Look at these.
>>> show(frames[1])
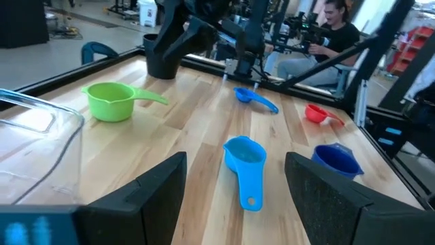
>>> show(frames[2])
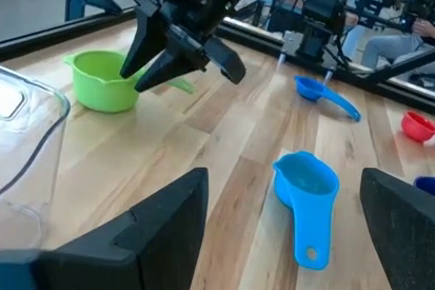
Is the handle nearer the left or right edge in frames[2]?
right
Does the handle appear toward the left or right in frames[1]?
left
